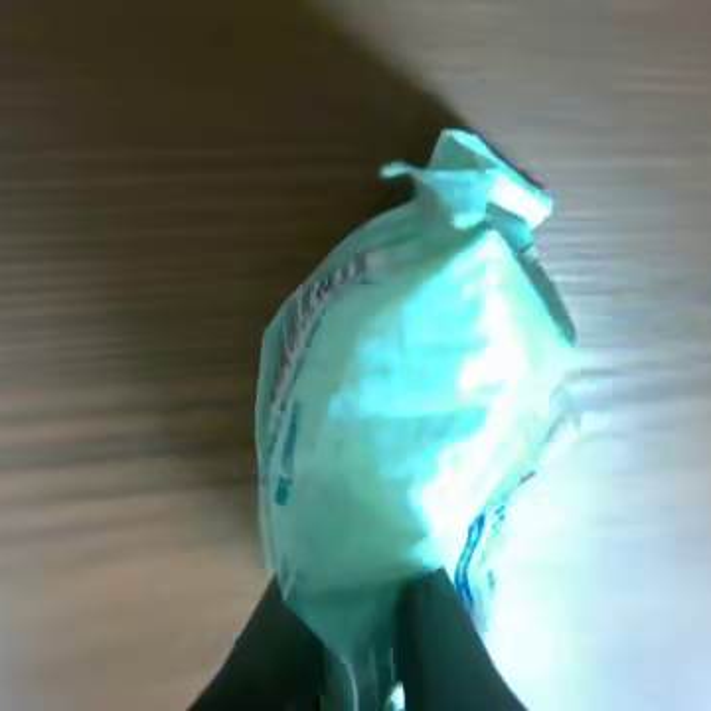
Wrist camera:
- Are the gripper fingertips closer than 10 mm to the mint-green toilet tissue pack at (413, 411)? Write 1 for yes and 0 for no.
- 0
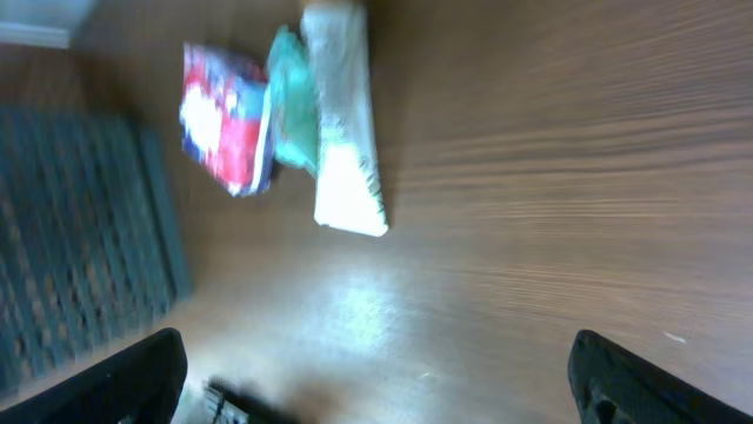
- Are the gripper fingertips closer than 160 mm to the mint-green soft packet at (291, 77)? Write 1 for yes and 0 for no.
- 0
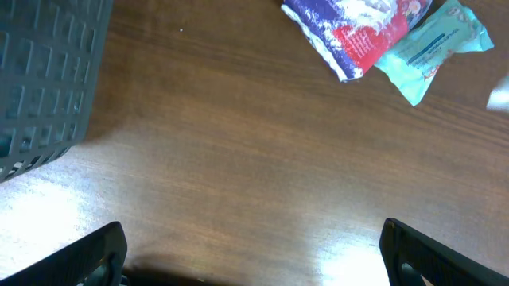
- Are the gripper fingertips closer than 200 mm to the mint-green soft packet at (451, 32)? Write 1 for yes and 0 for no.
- 0
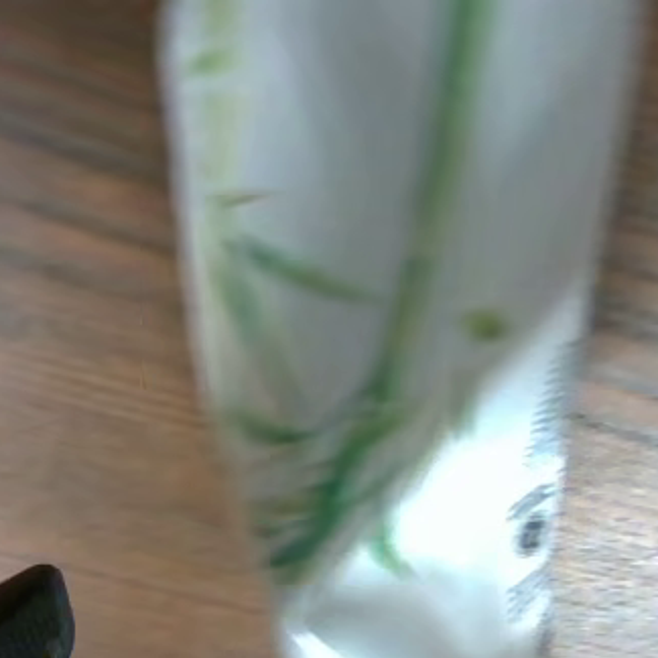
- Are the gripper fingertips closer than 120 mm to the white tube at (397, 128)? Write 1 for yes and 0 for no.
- 1
